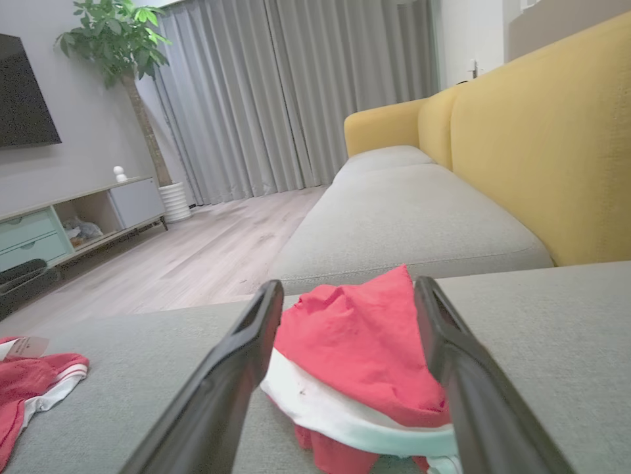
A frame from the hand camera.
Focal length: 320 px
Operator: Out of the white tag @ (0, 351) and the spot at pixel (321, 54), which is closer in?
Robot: The white tag @ (0, 351)
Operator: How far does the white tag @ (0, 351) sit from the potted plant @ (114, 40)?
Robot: 3.31 m
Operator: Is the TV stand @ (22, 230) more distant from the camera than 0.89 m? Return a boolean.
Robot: True
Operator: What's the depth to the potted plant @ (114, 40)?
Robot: 2.86 m
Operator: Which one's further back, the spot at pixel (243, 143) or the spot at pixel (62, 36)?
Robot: The spot at pixel (243, 143)
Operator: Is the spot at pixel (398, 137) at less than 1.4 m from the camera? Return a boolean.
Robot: False
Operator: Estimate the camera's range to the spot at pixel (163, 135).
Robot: 3.83 m
